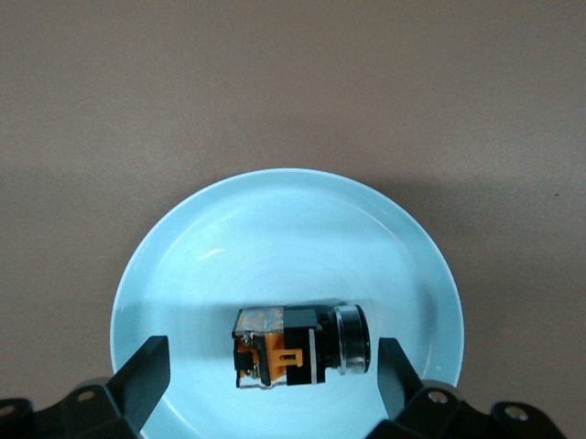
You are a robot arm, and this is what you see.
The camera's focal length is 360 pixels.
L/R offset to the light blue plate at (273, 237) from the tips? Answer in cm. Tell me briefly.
Around 0.2 centimeters to the left.

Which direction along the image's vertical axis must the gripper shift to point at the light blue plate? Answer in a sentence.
Move the hand up.

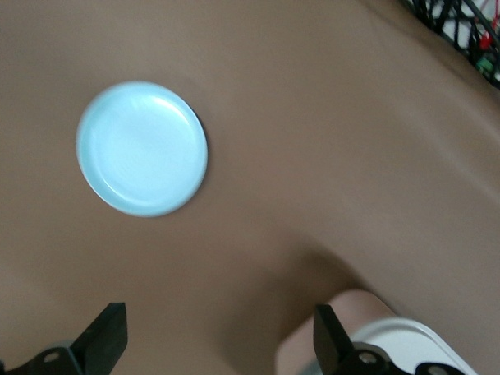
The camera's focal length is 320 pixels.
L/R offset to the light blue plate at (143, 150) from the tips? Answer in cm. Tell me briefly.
Around 13.1 centimeters to the left.

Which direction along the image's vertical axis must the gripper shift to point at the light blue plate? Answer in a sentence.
Move the hand up.

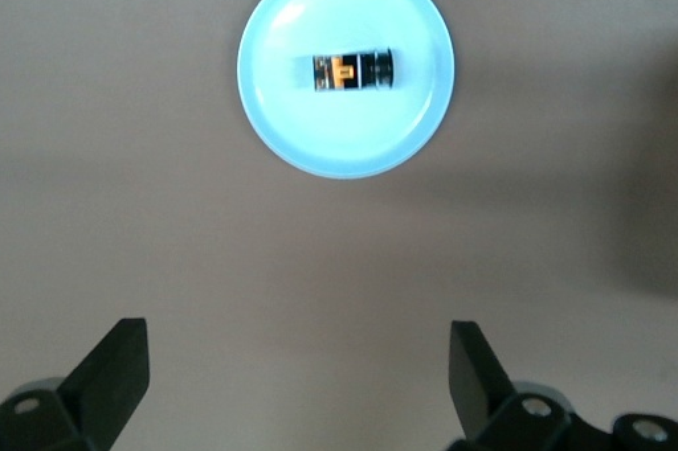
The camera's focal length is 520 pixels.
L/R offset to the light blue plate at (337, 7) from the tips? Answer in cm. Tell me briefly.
Around 1.5 centimeters to the right.

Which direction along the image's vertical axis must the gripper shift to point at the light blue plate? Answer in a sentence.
Move the hand up.

